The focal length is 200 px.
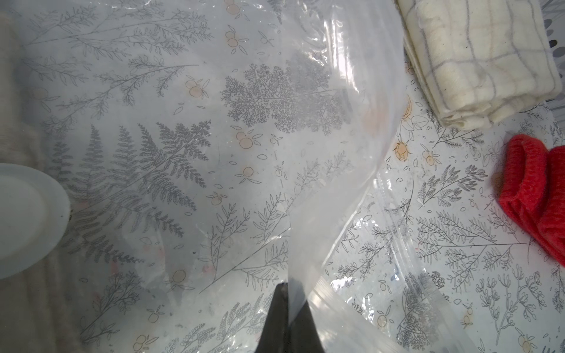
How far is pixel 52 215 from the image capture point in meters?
0.131

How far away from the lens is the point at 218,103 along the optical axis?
6.92 inches

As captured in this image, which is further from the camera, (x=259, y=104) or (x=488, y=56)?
(x=488, y=56)

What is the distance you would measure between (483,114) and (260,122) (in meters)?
0.254

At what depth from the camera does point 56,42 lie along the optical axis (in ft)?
0.503

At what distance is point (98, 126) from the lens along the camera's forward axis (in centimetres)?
14.9

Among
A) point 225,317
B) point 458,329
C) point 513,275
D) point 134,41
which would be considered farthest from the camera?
point 513,275

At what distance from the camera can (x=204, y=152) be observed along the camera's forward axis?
165mm

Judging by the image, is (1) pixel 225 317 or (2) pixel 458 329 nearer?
(1) pixel 225 317

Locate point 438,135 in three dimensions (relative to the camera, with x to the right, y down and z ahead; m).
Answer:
(0.179, -0.047, 0.234)

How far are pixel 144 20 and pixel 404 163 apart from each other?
0.913 ft

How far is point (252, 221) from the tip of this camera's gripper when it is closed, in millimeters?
75

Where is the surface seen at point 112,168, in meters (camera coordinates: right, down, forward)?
(-0.128, -0.006, 0.146)

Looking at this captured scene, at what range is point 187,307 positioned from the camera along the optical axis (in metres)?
0.141

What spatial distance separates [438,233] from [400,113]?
0.126 metres

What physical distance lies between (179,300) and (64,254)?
7.9 centimetres

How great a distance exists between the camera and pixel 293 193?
17.7cm

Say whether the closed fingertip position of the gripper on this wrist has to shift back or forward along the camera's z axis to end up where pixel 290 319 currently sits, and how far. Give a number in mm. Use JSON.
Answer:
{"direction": "back", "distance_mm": 23}

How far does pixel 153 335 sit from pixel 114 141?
0.132m

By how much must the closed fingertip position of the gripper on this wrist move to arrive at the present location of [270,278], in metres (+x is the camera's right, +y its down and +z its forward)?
(-0.012, 0.024, 0.063)

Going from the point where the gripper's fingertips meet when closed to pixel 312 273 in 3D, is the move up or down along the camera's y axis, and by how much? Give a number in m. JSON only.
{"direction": "down", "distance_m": 0.026}

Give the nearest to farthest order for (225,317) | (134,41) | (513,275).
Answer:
(225,317) < (134,41) < (513,275)

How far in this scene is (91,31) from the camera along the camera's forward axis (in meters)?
0.161

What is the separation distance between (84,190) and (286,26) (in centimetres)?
22.4

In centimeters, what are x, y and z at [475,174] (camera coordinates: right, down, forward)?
(22.5, -0.4, 23.6)

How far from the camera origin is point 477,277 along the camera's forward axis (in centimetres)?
20.7
